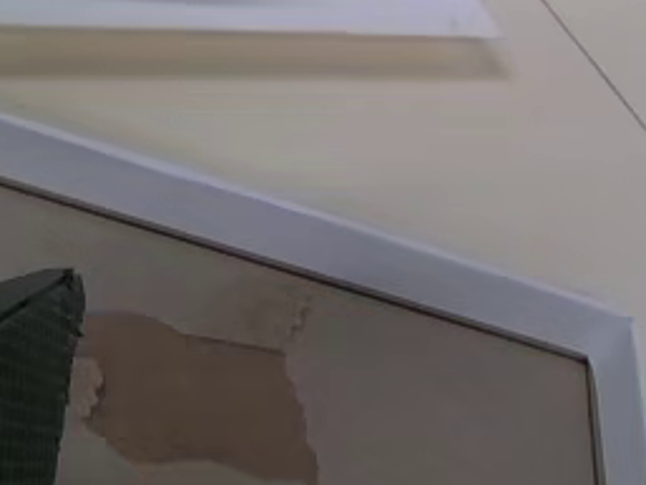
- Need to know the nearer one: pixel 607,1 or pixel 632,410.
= pixel 632,410
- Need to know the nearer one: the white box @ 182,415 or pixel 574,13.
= white box @ 182,415
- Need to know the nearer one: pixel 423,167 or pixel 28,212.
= pixel 28,212
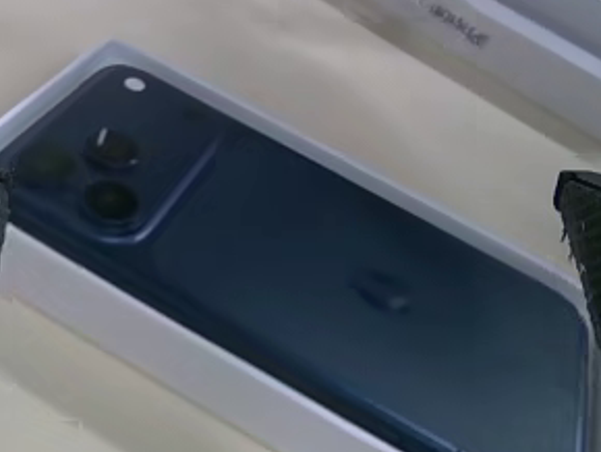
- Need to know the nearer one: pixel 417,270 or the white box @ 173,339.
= white box @ 173,339
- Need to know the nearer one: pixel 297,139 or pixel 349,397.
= pixel 349,397
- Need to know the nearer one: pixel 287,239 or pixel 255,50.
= pixel 287,239
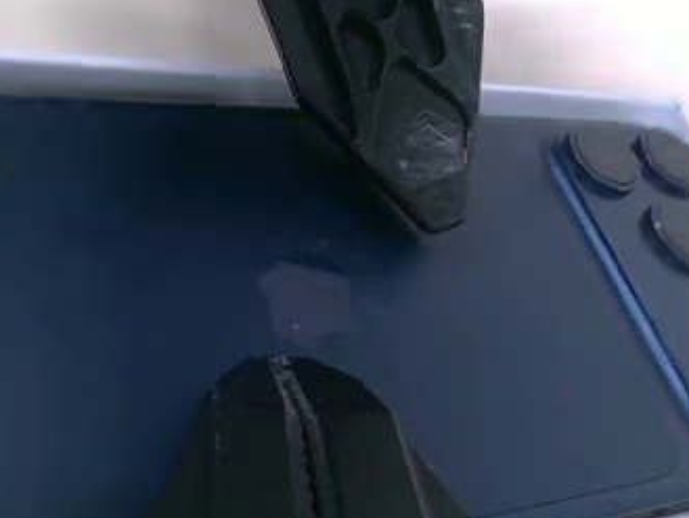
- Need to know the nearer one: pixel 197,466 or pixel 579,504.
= pixel 197,466
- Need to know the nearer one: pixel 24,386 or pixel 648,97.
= pixel 24,386
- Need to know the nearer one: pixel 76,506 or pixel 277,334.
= pixel 76,506
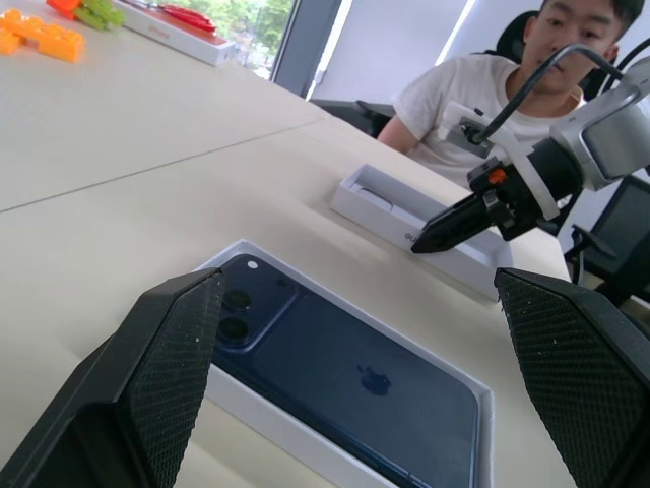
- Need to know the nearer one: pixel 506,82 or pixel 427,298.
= pixel 427,298
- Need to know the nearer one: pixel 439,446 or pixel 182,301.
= pixel 182,301
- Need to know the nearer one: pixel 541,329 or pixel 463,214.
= pixel 541,329
